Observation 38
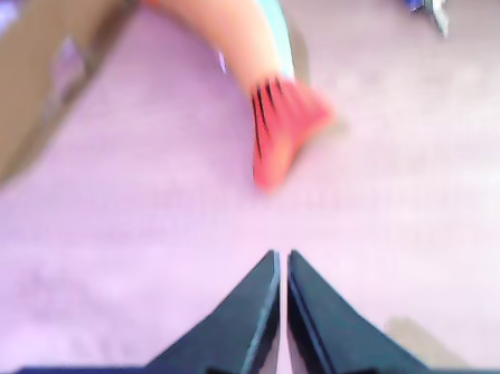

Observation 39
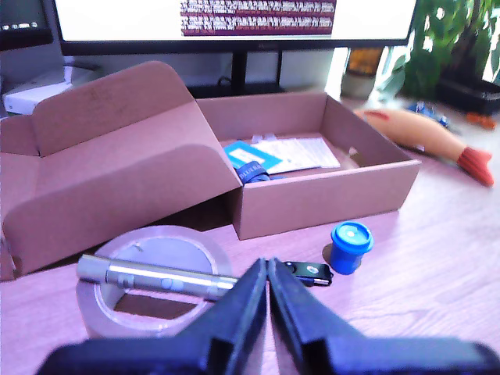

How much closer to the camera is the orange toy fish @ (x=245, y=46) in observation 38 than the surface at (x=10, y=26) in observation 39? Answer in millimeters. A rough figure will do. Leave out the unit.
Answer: 86
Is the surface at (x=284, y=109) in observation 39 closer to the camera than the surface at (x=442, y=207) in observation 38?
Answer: no
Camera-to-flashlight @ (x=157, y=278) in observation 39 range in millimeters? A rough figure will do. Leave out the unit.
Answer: 233
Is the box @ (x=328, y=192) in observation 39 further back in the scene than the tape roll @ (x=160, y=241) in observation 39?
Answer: yes
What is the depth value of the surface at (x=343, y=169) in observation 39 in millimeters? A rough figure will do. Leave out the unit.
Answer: 484
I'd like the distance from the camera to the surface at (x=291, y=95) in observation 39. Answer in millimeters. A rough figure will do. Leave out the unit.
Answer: 508
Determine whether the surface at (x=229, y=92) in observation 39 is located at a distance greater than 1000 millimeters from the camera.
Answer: no
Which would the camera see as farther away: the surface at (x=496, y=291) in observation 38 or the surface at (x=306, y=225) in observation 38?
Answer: surface at (x=306, y=225) in observation 38
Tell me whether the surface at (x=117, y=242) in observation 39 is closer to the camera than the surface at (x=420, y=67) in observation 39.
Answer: yes
